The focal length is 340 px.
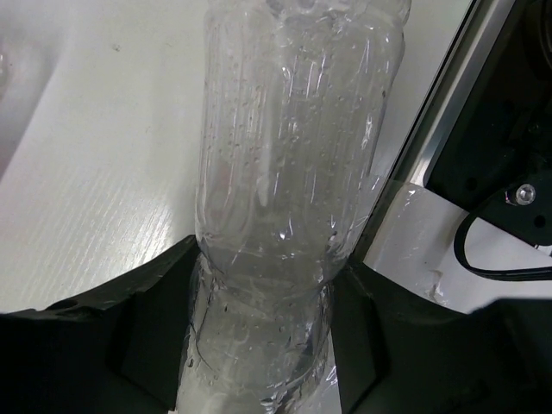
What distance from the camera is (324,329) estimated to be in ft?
0.467

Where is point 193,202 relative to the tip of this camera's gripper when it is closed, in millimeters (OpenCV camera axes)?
(-31, -20, 5)

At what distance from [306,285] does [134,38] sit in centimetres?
13.0

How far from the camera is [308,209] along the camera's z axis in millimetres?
132

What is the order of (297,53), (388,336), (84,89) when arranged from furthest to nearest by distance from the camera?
(84,89) > (297,53) > (388,336)

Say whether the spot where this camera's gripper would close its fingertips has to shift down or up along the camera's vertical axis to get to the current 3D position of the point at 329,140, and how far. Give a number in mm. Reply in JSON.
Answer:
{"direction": "up", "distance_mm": 44}

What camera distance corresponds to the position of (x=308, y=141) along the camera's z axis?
0.130m

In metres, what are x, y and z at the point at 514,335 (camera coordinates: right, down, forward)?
(0.025, 0.013, 0.035)

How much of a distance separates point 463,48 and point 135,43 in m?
0.155

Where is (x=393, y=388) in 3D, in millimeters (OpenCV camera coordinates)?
(23, 34, 65)

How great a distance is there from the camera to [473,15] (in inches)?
6.50

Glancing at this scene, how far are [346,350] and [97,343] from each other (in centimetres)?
6.8

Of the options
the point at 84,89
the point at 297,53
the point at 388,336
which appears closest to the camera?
the point at 388,336

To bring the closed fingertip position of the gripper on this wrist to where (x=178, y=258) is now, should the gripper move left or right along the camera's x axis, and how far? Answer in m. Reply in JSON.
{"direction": "left", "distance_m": 0.027}

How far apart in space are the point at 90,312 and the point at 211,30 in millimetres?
126

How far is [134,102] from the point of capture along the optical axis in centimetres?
15.0

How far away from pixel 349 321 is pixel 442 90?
13.0 centimetres

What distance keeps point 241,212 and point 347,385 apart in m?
0.070

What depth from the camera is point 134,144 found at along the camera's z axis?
150mm

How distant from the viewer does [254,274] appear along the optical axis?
131mm

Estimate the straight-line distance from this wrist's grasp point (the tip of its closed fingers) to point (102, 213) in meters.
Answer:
0.073

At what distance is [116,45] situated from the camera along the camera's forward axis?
0.485 ft

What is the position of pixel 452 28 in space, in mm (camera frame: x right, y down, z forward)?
(87, -89, 165)

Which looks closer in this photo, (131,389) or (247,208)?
(131,389)

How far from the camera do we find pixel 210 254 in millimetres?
135

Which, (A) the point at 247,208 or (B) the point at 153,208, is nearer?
(A) the point at 247,208

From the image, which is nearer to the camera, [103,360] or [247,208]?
[103,360]
